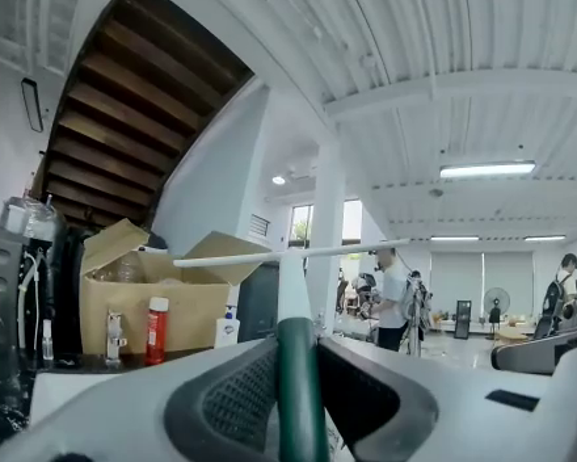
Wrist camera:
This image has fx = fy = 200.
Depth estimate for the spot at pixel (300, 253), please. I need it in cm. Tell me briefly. 16 cm or so.
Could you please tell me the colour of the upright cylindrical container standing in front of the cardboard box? The cylindrical container is red with a white cap.
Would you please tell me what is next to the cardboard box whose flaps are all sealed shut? The cardboard box is not sealed shut; its flaps are open, and a few bottles and containers stand in front of it.
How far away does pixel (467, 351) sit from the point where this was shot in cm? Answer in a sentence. The depth is 280 cm.
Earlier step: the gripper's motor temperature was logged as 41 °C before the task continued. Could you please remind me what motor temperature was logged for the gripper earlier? 41 °C
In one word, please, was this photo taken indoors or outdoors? Indoors
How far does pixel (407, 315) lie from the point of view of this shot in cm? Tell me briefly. 156 cm from the camera.
